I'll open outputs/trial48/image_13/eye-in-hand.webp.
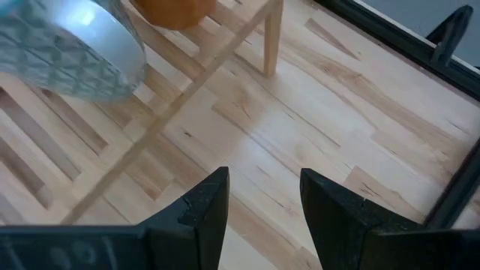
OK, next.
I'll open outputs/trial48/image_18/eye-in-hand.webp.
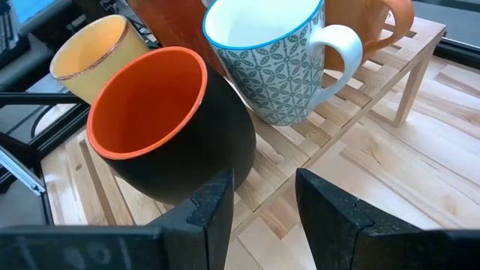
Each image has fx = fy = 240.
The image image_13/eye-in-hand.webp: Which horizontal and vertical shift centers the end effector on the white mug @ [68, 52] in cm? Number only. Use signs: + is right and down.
(-10.2, -5.3)
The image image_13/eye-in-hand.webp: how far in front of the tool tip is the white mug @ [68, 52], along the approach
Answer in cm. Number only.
3.6
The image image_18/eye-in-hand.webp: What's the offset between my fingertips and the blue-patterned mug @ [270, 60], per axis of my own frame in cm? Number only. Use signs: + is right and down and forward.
(0.7, -4.7, 6.7)
